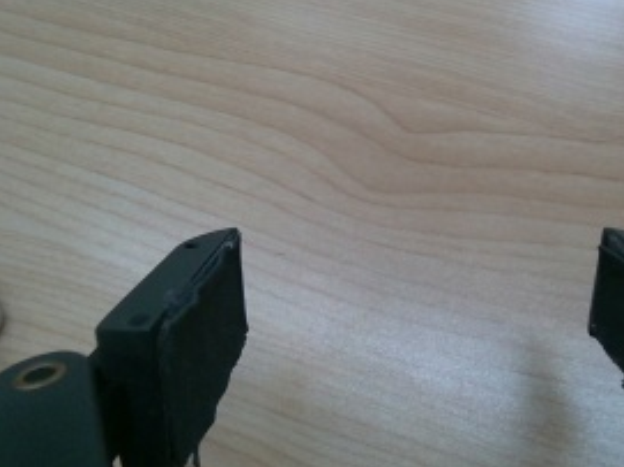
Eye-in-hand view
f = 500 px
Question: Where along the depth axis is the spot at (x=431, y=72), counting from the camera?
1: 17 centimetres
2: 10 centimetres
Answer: 1

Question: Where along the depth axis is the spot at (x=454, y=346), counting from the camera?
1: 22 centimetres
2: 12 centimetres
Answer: 2

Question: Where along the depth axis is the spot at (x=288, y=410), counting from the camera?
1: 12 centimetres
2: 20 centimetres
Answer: 1

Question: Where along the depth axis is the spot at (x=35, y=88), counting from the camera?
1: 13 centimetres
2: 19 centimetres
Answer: 2

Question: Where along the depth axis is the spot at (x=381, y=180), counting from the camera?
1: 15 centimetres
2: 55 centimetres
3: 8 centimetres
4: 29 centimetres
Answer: 1

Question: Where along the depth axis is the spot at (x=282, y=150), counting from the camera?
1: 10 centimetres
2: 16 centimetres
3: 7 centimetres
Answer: 2

